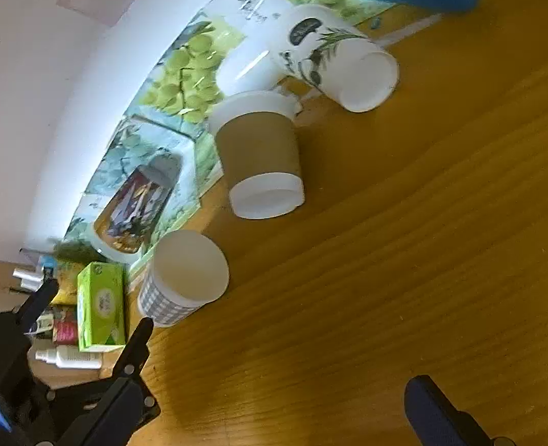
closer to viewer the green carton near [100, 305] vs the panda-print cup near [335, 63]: the panda-print cup
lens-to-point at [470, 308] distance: 141mm
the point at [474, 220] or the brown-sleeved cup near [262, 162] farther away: the brown-sleeved cup near [262, 162]
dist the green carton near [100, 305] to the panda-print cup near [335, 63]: 424mm
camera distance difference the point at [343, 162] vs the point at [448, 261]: 69mm
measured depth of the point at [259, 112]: 220mm
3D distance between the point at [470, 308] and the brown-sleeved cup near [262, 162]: 155mm
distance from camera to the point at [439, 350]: 145mm
